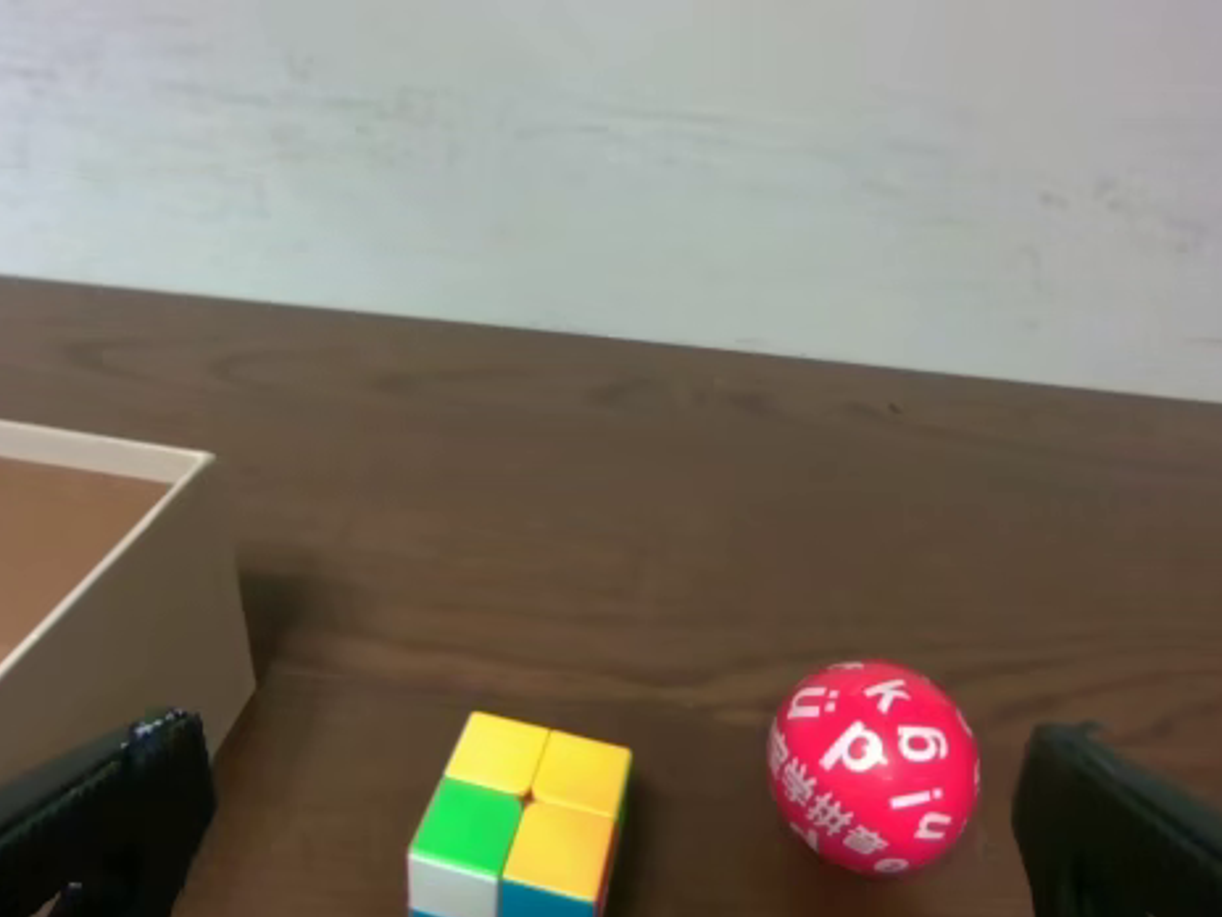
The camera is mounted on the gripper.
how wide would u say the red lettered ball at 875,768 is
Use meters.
0.059 m
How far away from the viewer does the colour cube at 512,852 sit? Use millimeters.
212 mm
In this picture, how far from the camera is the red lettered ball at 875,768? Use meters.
0.241 m
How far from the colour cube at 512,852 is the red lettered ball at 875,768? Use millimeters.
104 mm
